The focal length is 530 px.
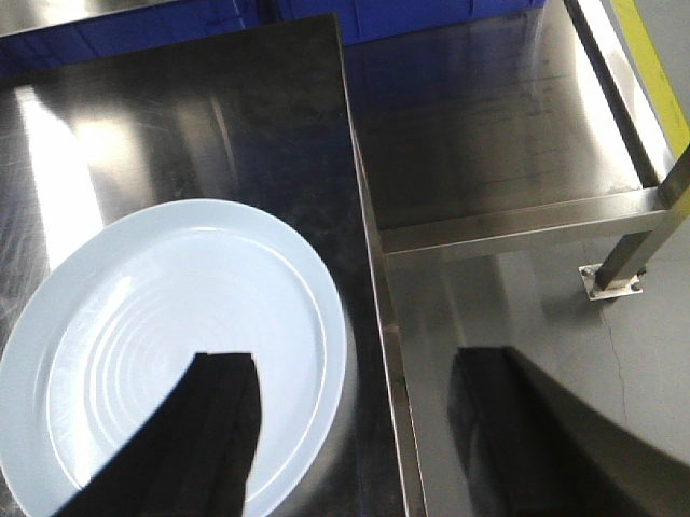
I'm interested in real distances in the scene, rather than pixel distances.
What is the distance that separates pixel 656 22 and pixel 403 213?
3.325 ft

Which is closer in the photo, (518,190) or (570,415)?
(570,415)

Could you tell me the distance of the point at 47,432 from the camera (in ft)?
0.915

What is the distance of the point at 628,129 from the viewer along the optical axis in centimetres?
78.9

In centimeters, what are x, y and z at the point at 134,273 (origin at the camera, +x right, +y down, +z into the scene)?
(-12.3, 1.9, 31.6)

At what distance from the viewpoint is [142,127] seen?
0.377 metres

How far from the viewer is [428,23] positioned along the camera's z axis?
0.954m

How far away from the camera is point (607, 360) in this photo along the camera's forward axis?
1.022 meters

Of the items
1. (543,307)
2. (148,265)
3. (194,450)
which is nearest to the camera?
(194,450)

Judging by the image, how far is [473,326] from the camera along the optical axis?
1104mm

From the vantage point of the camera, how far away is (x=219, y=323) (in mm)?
297

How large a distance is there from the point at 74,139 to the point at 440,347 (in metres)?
0.863

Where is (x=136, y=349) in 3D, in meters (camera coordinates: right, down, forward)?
(-0.114, 0.060, 0.297)

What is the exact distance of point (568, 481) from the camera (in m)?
0.075

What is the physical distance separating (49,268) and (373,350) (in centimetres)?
20.8

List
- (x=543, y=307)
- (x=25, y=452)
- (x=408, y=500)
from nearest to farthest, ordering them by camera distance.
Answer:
(x=408, y=500)
(x=25, y=452)
(x=543, y=307)

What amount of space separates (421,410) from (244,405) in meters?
1.014

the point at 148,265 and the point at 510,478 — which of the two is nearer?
the point at 510,478

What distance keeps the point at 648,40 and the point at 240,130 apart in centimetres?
130.2

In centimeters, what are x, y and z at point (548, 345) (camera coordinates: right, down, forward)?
(39.9, 20.4, 105.7)

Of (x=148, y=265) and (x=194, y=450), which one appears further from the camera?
(x=148, y=265)

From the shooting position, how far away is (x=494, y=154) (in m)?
0.814

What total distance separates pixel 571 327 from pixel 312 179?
0.893 m
